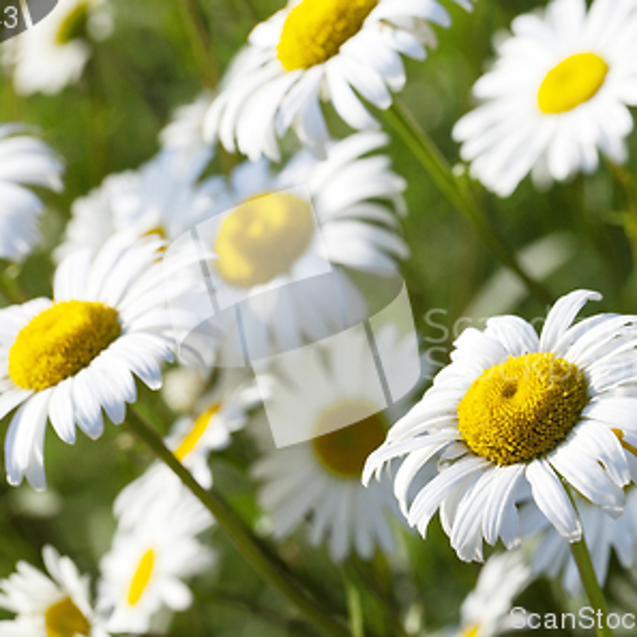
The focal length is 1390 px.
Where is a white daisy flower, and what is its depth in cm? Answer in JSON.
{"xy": [537, 423], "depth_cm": 17.1}
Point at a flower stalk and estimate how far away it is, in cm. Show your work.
Location: (460, 196)
Edge pixels: (391, 106), (545, 303)
Span in the image = √((545 - 391)² + (303 - 106)²) = 250 px
Real span ≈ 4.0 cm
Distance = focal length × real span / span in the image = 1390 × 4.0 / 250 = 22.2 cm
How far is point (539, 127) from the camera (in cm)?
22.7
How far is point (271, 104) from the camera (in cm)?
22.0
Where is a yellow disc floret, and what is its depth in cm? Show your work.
Location: (522, 408)
Edge pixels: (464, 438), (584, 374)
Span in the image = √((584 - 464)² + (438 - 374)²) = 136 px
Real span ≈ 1.7 cm
Distance = focal length × real span / span in the image = 1390 × 1.7 / 136 = 17.4 cm
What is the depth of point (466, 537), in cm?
16.8
